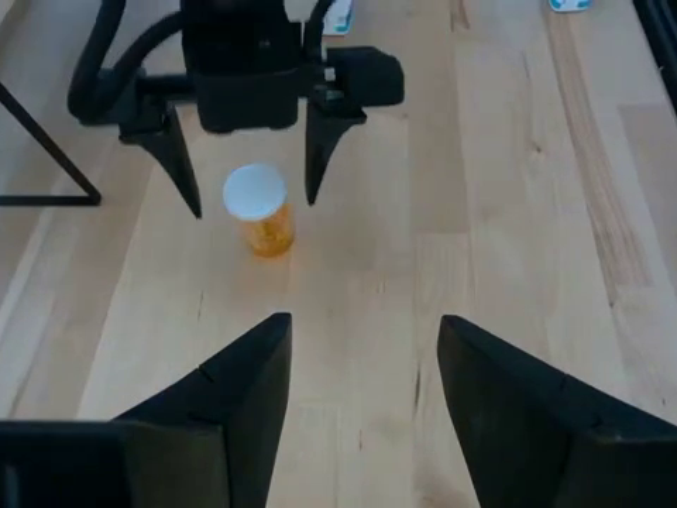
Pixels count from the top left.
what is distance between the orange bottle at x=261, y=212 and the spot at x=588, y=28
about 40.2 cm
Next, the distance between the spot at x=573, y=102 and the spot at x=461, y=79.
about 10.3 cm
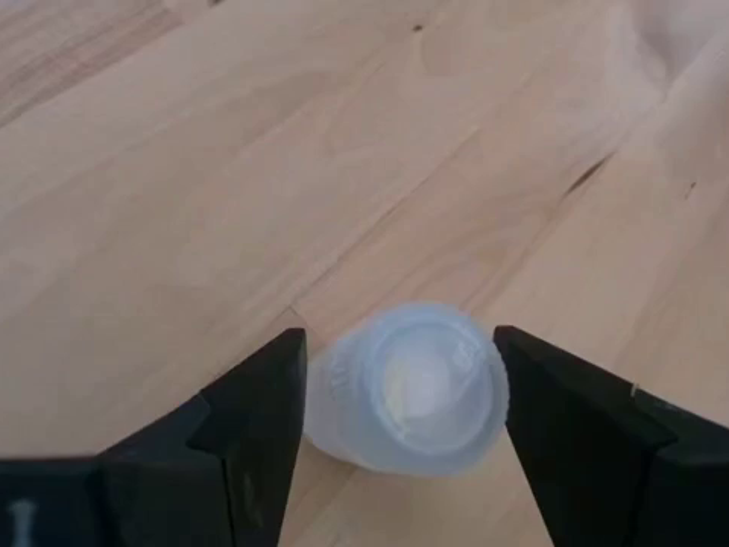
what is distance between the small translucent white bottle at x=403, y=386 and the spot at x=90, y=82
about 13.7 cm
Next, the distance between the spot at x=131, y=166 and the spot at x=286, y=321.
about 6.7 cm
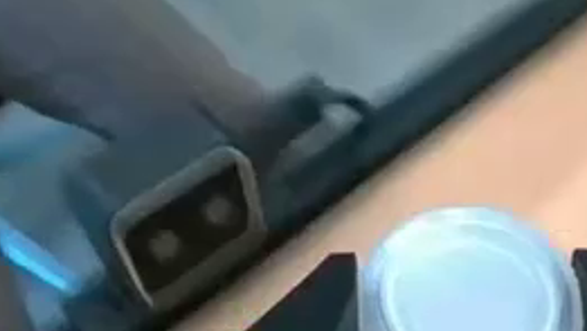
what is distance between the spot at x=448, y=185 and the spot at x=253, y=203
about 7.9 cm
Next, the distance between the spot at x=399, y=91 and the spot at x=444, y=300.
about 20.6 cm
